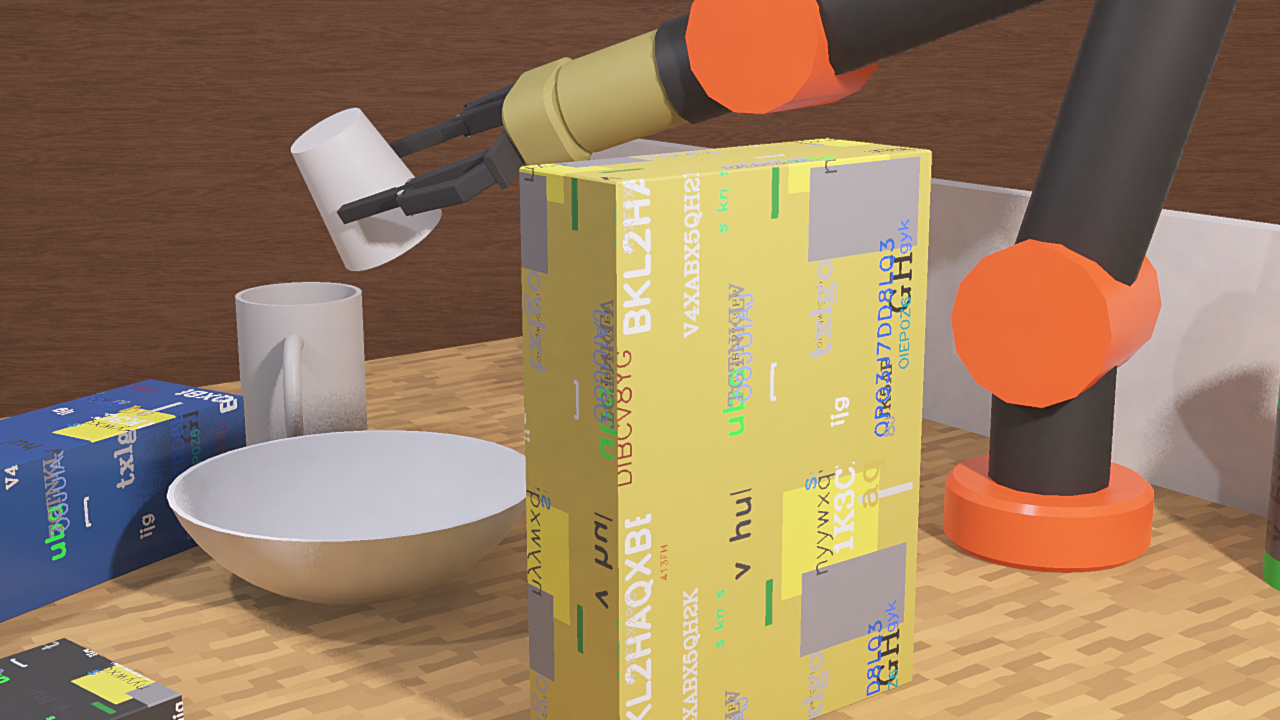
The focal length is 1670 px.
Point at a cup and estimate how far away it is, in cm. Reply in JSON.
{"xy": [354, 174], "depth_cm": 107.4}
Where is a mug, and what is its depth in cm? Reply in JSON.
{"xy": [301, 360], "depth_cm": 96.2}
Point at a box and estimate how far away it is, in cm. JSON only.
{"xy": [723, 428], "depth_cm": 62.6}
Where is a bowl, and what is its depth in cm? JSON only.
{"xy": [350, 506], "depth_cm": 91.0}
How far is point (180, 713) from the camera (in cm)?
65.1
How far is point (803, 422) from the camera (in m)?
0.65
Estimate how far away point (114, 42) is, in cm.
354.9
